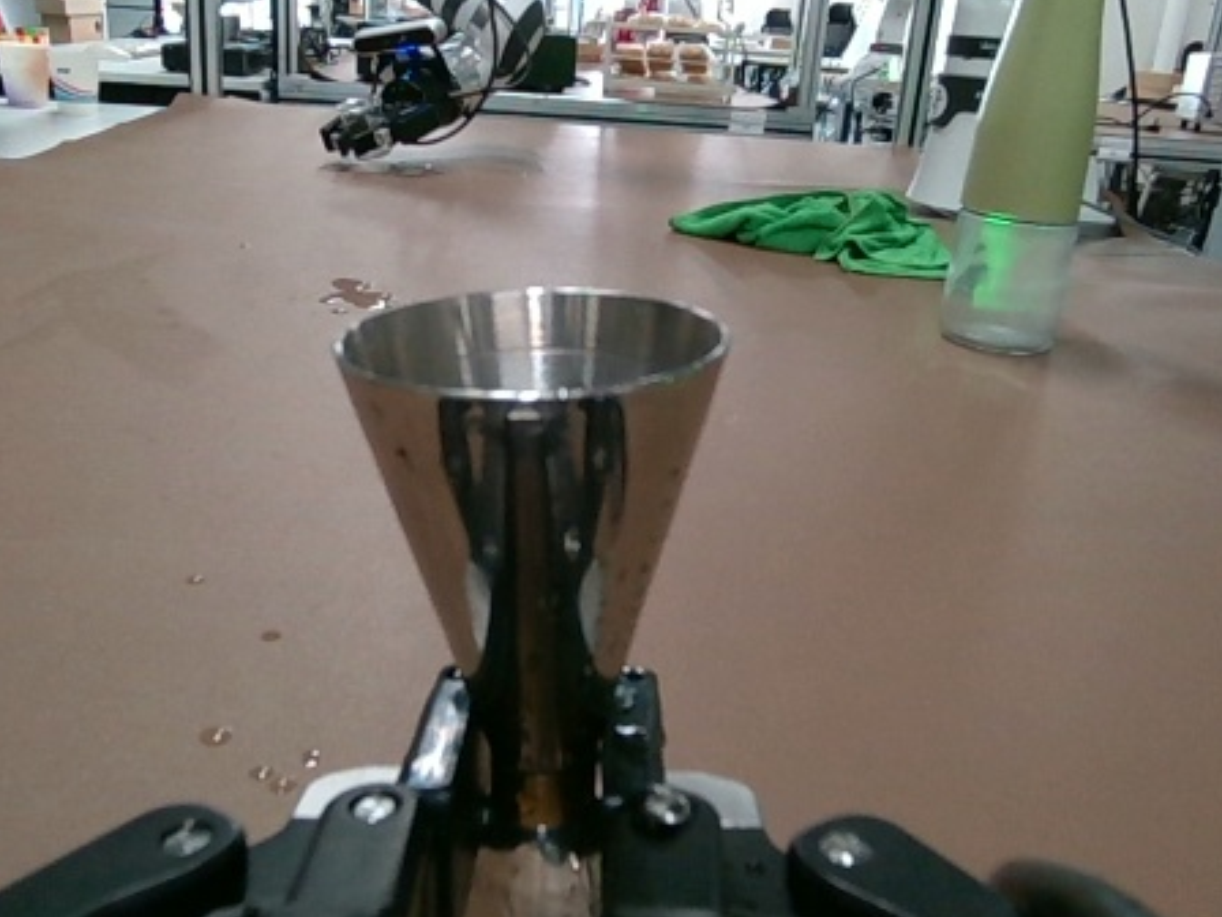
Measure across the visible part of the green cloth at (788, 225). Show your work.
Actual size ≈ 23.2 cm
Edges: (675, 217), (936, 237)
Size in pixels = sqrt((936 - 675)^2 + (237 - 217)^2) = 262 px
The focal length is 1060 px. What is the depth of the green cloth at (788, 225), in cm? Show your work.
Distance from the camera = focal length * actual size / size in pixels = 1060 * 23.2 / 262 = 93.9 cm
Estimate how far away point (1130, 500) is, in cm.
45.5
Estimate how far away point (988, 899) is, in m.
0.102
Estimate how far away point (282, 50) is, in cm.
233.4
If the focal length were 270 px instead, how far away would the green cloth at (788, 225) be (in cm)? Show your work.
Distance from the camera = focal length * actual size / size in pixels = 270 * 23.2 / 262 = 23.9 cm
